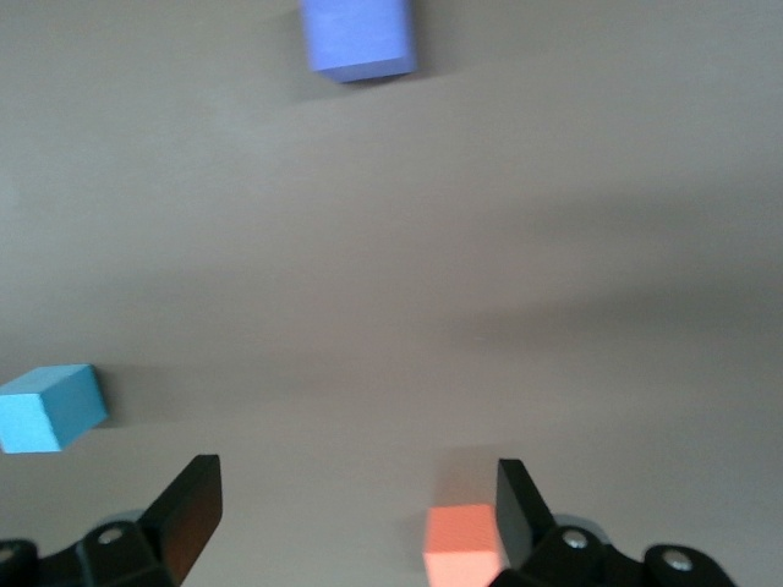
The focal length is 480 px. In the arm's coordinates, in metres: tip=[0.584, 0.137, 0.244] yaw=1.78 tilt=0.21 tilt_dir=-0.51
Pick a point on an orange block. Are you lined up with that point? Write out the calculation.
Orange block: at (463, 546)
Spot straight below the gripper: (420, 287)
Error right in the picture ~ 0.043 m
Error up in the picture ~ -0.222 m
Picture right, in the arm's axes = (cos(yaw), sin(yaw)) = (cos(1.78), sin(1.78)) = (-0.208, 0.978)
Picture up, in the arm's axes = (-sin(yaw), cos(yaw)) = (-0.978, -0.208)
Move = error right * picture right + error up * picture up = 0.043 * (-0.208, 0.978) + (-0.222) * (-0.978, -0.208) = (0.208, 0.088) m
New position = tip + move = (0.584, 0.137) + (0.208, 0.088) = (0.792, 0.225) m
Length of the move = sqrt(0.208**2 + 0.088**2) = 0.226 m
Lined up (within 0.02 m)? 0.226 >= 0.02, so no
